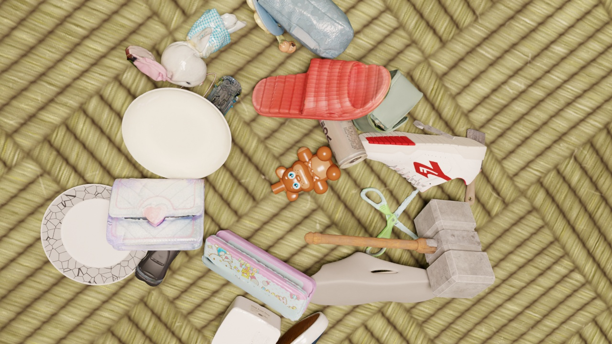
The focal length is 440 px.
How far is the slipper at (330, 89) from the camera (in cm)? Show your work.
Edges: (255, 85), (387, 92)
Actual span parallel to the image plane: about 21.9 cm
Span in pixels = sqrt((387 - 255)^2 + (92 - 85)^2) = 132 px
Distance from the camera = focal length * actual span / span in pixels = 440 * 21.9 / 132 = 73.0 cm
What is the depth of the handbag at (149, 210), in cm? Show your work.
Edges: (108, 214), (203, 214)
Actual span parallel to the image plane: about 16.5 cm
Span in pixels = 203 - 108 = 95 px
Distance from the camera = focal length * actual span / span in pixels = 440 * 16.5 / 95 = 76.4 cm
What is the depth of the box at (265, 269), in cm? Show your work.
Edges: (205, 242), (309, 303)
Actual span parallel to the image plane: about 21.6 cm
Span in pixels = sqrt((309 - 205)^2 + (303 - 242)^2) = 121 px
Distance from the camera = focal length * actual span / span in pixels = 440 * 21.6 / 121 = 78.5 cm
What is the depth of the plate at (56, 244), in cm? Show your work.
Edges: (64, 191), (112, 283)
Actual span parallel to the image plane: about 19.1 cm
Span in pixels = sqrt((112 - 64)^2 + (283 - 191)^2) = 104 px
Distance from the camera = focal length * actual span / span in pixels = 440 * 19.1 / 104 = 80.8 cm
